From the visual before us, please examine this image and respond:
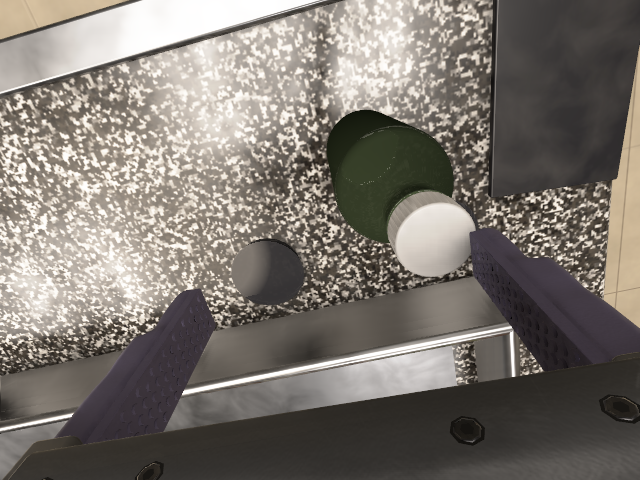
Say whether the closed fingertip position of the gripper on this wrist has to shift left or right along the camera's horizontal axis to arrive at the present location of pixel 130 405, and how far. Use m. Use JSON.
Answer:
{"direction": "left", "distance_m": 0.058}

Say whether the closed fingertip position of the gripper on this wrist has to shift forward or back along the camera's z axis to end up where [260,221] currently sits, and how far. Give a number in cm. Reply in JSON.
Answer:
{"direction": "forward", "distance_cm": 22.1}

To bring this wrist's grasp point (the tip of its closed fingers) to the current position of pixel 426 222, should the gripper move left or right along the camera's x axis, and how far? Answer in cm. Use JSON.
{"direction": "right", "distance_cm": 3.5}

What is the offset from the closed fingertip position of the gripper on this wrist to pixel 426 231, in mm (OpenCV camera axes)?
(35, -20, -11)

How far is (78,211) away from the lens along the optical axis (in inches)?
14.46

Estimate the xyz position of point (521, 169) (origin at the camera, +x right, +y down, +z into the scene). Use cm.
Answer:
(19.0, -6.7, 34.5)

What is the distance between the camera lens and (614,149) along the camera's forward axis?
1.110 feet

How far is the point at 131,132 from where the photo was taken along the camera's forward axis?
0.337m

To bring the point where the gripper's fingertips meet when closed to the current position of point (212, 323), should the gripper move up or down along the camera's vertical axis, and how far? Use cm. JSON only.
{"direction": "down", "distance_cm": 1.9}

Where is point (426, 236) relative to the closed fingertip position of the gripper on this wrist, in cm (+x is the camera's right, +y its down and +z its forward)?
(3.5, -1.9, -1.1)

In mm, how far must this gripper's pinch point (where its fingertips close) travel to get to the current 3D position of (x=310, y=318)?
254

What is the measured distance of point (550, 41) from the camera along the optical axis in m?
0.303

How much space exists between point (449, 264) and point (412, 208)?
28 mm

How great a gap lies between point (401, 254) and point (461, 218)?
26 millimetres

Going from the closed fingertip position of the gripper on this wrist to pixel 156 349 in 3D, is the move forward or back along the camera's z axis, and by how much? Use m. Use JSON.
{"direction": "back", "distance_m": 0.033}

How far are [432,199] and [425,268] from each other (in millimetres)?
28

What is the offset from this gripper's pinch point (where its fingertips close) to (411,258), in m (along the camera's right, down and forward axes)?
(0.030, -0.010, -0.007)

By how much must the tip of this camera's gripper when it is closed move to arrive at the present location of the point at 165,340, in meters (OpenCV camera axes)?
(-0.058, 0.017, -0.029)

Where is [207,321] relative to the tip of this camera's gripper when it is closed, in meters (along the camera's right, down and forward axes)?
(-0.053, 0.017, 0.003)

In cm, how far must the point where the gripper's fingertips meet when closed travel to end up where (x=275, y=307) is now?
27.5
